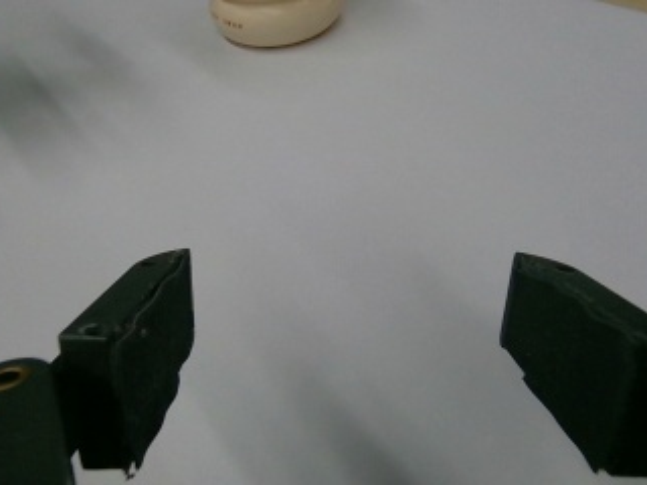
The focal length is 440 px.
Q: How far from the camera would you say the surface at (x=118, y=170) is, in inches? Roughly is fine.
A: about 10 inches
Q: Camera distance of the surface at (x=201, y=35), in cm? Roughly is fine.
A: about 35 centimeters
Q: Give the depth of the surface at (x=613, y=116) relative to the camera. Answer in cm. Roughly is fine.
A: about 25 centimeters
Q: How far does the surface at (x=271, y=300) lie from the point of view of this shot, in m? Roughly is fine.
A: about 0.19 meters
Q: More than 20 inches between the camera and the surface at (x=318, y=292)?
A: no
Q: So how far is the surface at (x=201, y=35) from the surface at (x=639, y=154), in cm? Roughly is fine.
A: about 31 centimeters
